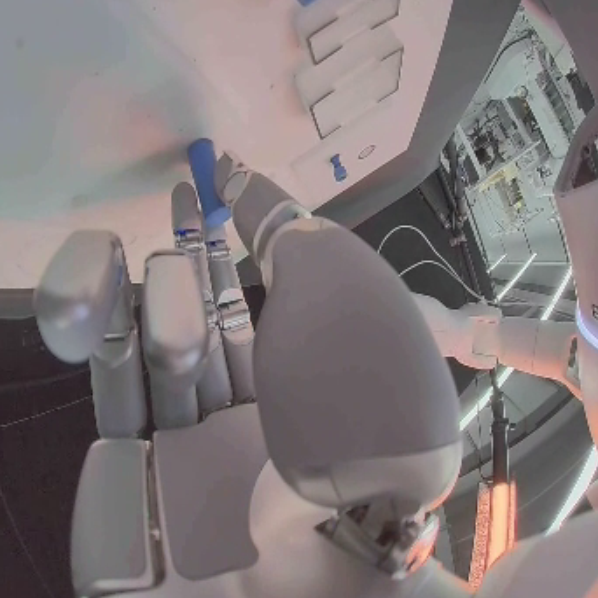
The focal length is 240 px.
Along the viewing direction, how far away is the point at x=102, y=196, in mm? The point at x=102, y=196 sits about 107 millimetres away.
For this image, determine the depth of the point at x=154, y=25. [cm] About 5.2 centimetres from the camera.
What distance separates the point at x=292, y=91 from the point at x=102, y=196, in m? Close to 0.133 metres.
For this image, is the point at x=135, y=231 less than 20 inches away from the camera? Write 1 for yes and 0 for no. 1
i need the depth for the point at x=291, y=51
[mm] Somewhere near 98 millimetres.
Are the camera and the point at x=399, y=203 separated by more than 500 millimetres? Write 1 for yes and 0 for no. 1
